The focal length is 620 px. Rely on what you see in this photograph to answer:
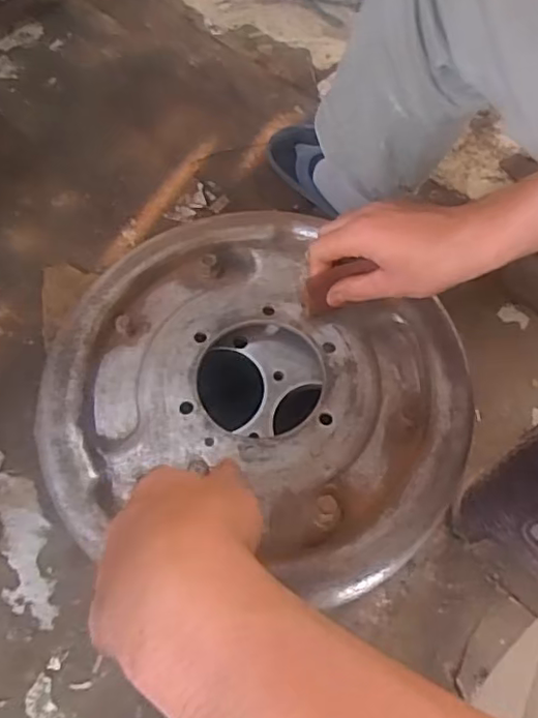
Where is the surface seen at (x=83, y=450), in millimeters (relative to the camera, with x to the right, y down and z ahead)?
(-119, 54, 430)

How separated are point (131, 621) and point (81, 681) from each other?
48.4 centimetres

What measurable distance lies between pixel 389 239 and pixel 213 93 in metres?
0.656

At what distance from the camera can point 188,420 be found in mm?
450

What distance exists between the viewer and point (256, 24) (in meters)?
1.039

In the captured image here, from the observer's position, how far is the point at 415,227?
1.317ft

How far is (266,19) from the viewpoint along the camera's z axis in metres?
1.051

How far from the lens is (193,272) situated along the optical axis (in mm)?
508

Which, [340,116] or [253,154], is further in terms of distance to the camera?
[253,154]

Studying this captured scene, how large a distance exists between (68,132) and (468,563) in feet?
2.618

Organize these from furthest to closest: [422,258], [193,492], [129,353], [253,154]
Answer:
[253,154] > [129,353] > [422,258] > [193,492]

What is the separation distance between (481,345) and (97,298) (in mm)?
469

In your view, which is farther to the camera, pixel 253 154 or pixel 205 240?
pixel 253 154

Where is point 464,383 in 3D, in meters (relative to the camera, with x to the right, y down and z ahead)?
(0.141, 0.014, 0.447)

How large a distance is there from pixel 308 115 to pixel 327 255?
55.3 cm

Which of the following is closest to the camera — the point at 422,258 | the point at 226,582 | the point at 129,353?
the point at 226,582

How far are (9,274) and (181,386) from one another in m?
0.470

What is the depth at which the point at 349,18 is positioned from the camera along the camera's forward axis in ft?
3.447

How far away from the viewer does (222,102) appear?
0.930 m

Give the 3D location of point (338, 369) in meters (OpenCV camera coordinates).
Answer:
(0.053, 0.004, 0.467)

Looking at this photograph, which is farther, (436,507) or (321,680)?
(436,507)

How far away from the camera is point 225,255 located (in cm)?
51.3

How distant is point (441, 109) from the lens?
1.701 ft
